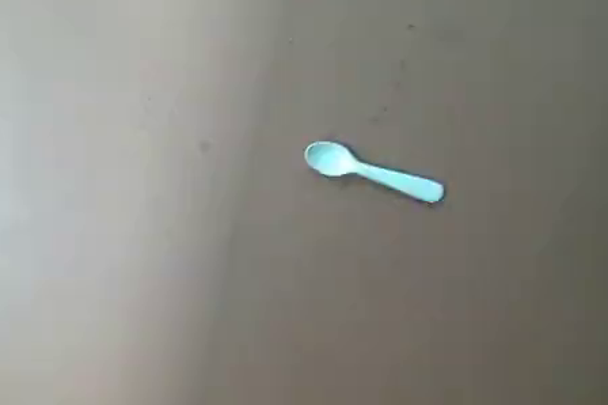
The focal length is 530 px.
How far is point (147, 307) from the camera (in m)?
0.60
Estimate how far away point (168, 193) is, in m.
0.57
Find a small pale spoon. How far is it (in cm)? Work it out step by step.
Position in the image: (375, 173)
Opposite edges: (304, 150), (443, 196)
Apparent size = √((443 − 304)² + (196 − 150)²) = 146 px
Real size ≈ 16.1 cm
Distance = focal length × real size ÷ apparent size = 530 × 16.1 ÷ 146 = 58.4 cm
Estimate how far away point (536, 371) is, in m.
0.63
